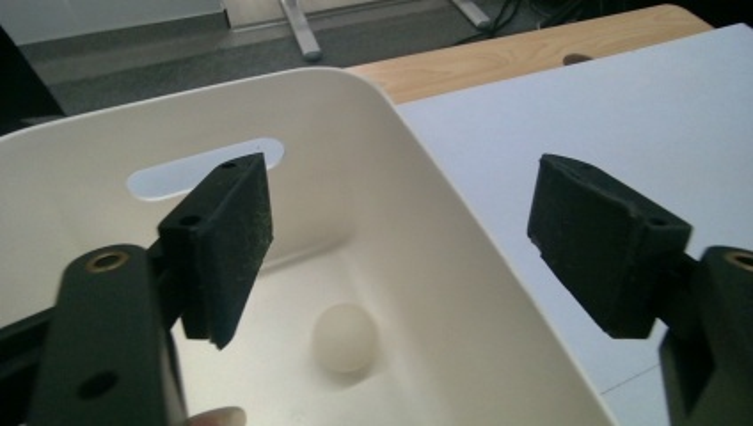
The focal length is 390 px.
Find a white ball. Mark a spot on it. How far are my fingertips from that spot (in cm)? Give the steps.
Where the fingertips would meet: pixel (393, 196), depth ≈ 10.8 cm
White ball: pixel (343, 336), depth ≈ 26.0 cm
Forward = object depth - fingertip depth = 26.0 - 10.8 = 15.2 cm
Right of the fingertips ≈ -2.7 cm
Down from the fingertips ≈ 8.8 cm
Distance = sqrt(forward^2 + right^2 + down^2) = sqrt(15.2^2 + (-2.7)^2 + 8.8^2) = 17.8 cm
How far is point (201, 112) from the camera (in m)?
0.187
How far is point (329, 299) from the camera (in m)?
0.275
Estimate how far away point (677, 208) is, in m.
0.342
